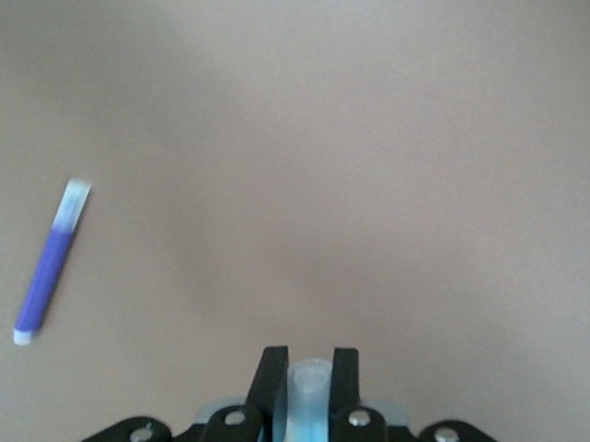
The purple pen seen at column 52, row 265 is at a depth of 41.4 cm.
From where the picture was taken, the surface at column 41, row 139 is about 41.1 cm away.
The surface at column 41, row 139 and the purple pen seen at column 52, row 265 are 9.5 cm apart.
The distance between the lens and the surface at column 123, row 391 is 43.0 cm.
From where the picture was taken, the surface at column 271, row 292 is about 39.4 cm away.
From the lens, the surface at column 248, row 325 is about 40.1 cm away.
